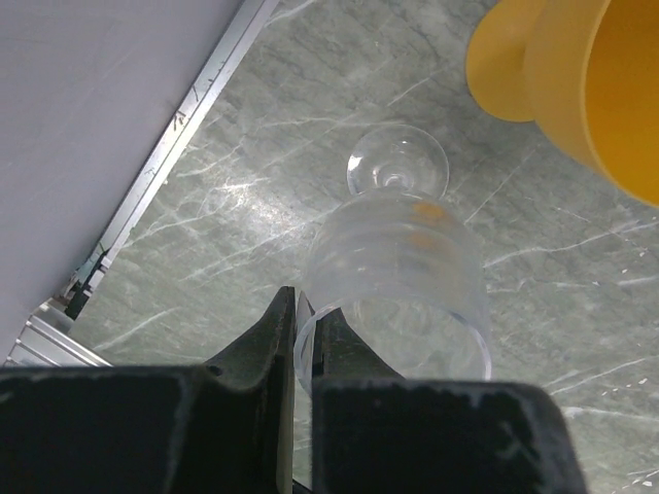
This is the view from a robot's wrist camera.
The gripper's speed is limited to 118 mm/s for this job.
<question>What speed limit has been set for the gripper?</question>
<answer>The gripper's speed limit is 118 mm/s.</answer>
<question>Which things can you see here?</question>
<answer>I can see a clear stemmed glass, a yellow goblet, a dark gripper, a grey marbled surface and a grey panel with a metal edge.</answer>
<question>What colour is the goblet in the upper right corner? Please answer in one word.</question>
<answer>Yellow</answer>
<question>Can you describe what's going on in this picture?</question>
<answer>A dark gripper at the bottom of the view is at the rim of a clear stemmed glass, seen from above over a grey marbled surface. Part of a yellow goblet shows at the upper right. A grey panel with a metal edge runs along the left side.</answer>
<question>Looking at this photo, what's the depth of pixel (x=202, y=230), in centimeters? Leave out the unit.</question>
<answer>32.0</answer>
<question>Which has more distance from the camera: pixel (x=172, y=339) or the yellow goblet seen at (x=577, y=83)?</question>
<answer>pixel (x=172, y=339)</answer>
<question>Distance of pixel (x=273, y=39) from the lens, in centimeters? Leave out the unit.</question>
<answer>25.7</answer>
